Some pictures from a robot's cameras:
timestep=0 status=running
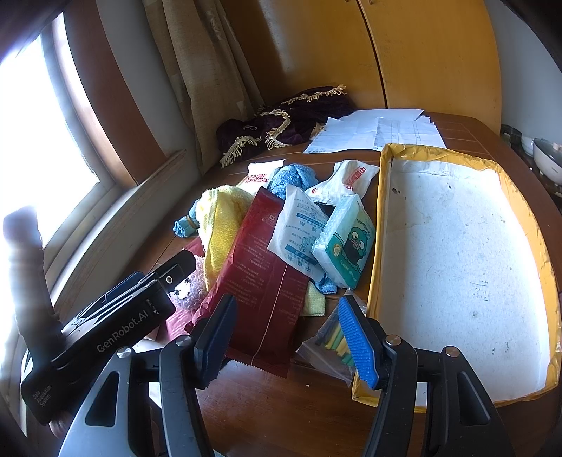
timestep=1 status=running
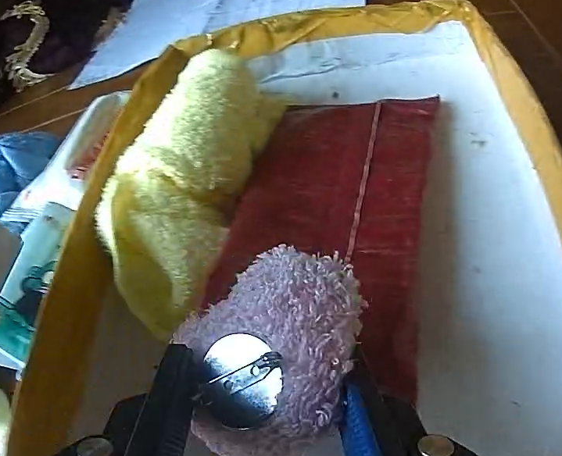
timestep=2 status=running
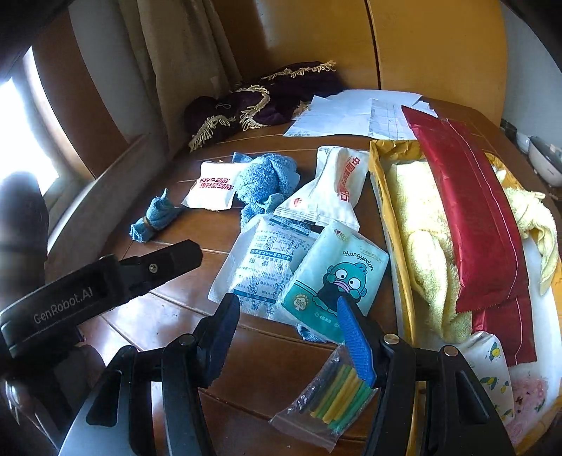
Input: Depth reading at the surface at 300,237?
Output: approx. 6.6 in
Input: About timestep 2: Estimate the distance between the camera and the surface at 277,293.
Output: approx. 5.7 in
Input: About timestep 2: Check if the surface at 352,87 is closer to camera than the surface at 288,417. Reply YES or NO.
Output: NO
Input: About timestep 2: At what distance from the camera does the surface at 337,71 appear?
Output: approx. 17.5 in
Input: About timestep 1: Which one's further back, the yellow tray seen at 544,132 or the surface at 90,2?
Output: the surface at 90,2
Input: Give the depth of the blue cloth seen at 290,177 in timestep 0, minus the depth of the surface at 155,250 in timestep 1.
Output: 3.2 in
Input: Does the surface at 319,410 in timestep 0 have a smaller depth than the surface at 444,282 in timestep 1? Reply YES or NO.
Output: YES
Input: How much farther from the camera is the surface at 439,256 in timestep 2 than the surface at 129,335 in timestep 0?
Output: 1.0 in
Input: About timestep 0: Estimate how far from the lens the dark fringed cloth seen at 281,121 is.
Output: approx. 18.2 in
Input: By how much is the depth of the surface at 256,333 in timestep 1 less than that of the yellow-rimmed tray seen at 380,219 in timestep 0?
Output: 2.2 in
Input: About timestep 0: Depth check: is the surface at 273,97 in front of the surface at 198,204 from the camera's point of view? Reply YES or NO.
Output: NO
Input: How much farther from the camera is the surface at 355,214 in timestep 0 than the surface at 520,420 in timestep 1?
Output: 2.2 in
